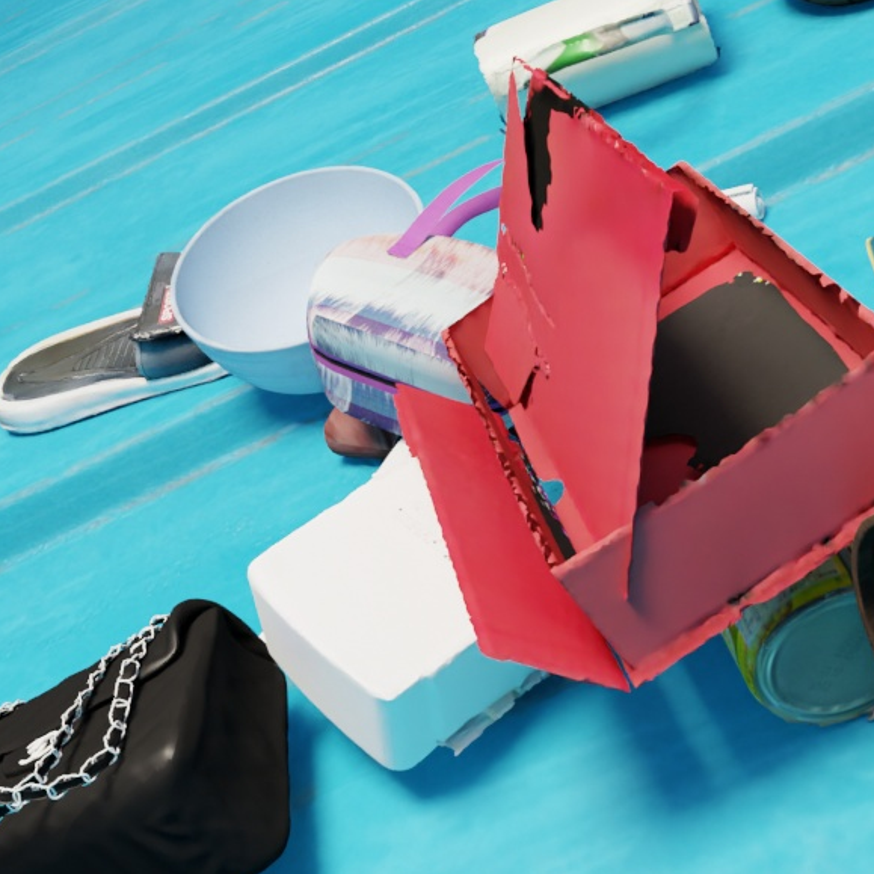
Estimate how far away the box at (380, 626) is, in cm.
56.6
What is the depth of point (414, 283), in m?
0.660
